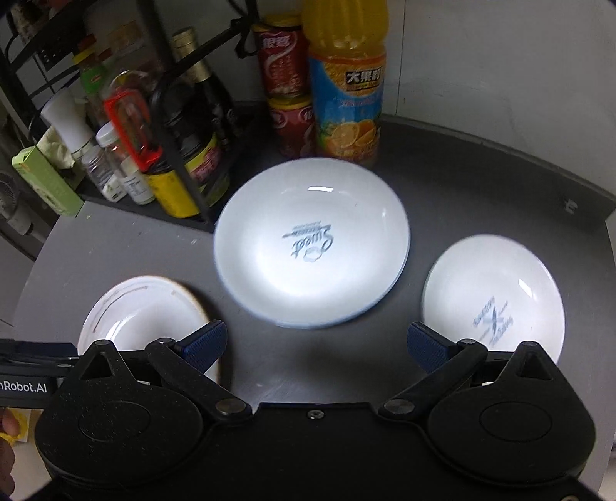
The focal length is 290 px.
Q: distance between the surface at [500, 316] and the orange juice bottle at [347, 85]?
278 millimetres
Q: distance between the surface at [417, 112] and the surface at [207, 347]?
361 millimetres
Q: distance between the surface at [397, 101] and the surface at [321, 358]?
320 millimetres
